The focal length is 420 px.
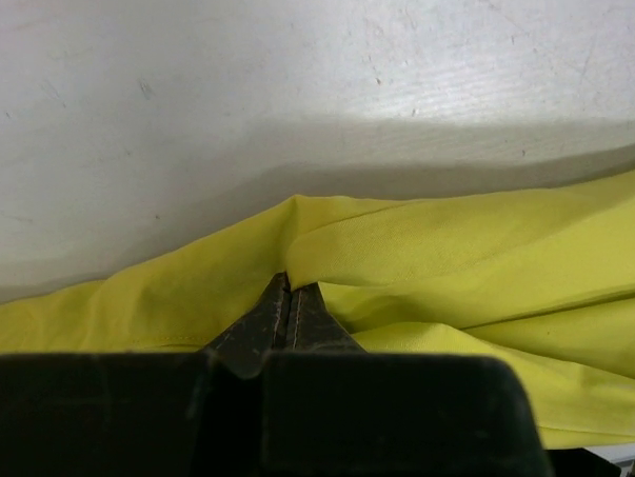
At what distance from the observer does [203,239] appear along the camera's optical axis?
0.16 meters

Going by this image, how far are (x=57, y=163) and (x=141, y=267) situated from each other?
0.05 meters

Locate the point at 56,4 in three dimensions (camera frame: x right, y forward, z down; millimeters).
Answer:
(-82, 128, -74)

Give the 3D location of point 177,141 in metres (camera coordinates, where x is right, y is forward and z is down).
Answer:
(-0.053, 0.156, -0.037)

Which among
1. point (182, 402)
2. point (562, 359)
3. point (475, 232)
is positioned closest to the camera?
point (182, 402)

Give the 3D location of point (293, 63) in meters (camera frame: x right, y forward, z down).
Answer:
(-0.009, 0.144, -0.061)

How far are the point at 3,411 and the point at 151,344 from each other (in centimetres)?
13.4

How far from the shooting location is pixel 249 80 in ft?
0.48

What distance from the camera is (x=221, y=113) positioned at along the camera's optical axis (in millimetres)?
152

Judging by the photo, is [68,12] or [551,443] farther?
[551,443]

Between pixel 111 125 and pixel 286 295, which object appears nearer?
pixel 286 295

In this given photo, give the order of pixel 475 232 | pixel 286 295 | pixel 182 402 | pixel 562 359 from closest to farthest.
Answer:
pixel 182 402
pixel 286 295
pixel 475 232
pixel 562 359

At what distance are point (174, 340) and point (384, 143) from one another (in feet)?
0.37

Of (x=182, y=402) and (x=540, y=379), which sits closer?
(x=182, y=402)

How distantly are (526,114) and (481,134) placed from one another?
0.060 feet

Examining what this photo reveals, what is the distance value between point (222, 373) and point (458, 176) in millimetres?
156

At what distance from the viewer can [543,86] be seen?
0.516 ft

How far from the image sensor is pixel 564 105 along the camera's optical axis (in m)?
0.16

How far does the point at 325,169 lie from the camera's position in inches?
6.61

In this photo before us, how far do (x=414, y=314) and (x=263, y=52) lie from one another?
0.11 metres

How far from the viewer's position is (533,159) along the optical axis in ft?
0.57

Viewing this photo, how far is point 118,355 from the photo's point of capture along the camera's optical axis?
0.114 ft

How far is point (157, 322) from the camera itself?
0.16 meters
